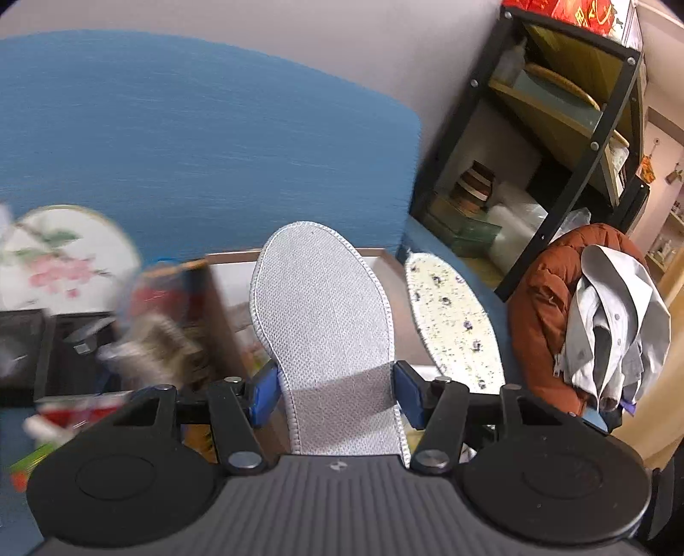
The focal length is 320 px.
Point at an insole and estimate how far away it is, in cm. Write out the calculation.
Location: (319, 307)
Edge pixels: (269, 353), (393, 337)
Size in the image = √((393 − 269)² + (353 − 337)²) = 125 px
Real size ≈ 6.2 cm
Distance from the camera = focal length × real size ÷ size in the image = 320 × 6.2 ÷ 125 = 15.9 cm
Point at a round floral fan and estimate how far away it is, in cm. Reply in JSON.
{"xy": [67, 259], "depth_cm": 24.4}
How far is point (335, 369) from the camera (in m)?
0.144
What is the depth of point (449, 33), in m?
0.411
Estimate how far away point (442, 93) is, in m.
0.507
